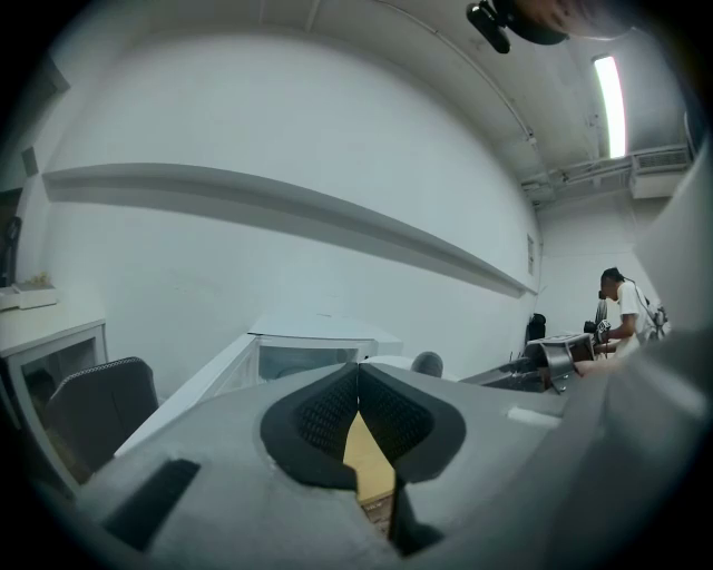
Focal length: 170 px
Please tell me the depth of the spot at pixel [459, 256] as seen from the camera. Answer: around 109.4 cm
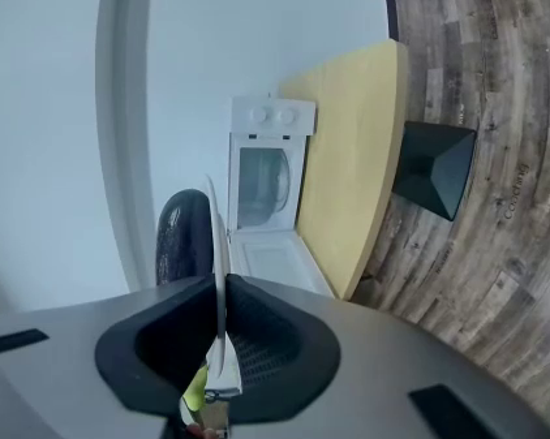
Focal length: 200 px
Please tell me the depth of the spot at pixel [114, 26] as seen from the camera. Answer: around 37.1 cm
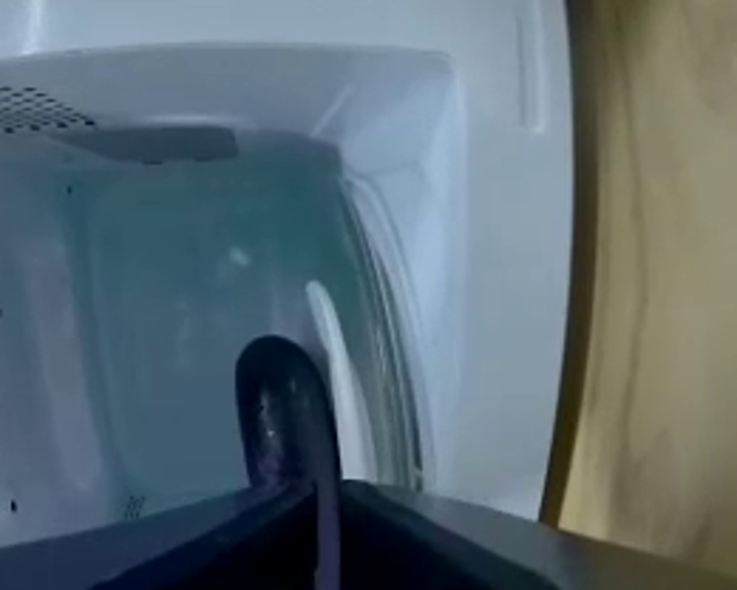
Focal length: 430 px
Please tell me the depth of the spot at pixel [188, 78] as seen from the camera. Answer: around 8.5 cm
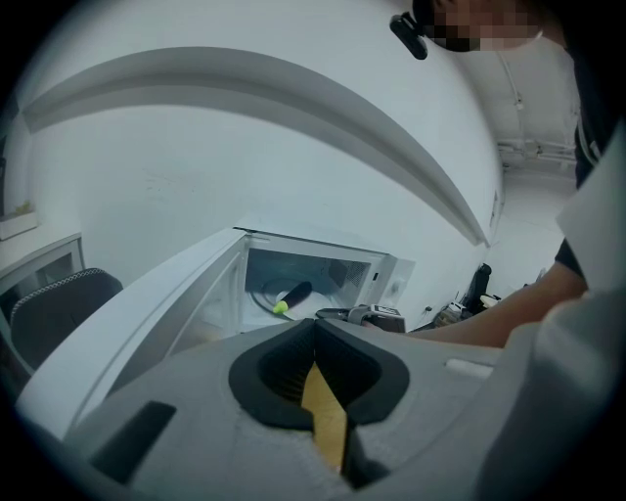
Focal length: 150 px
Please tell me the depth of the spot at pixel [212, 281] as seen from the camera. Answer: around 10.7 cm
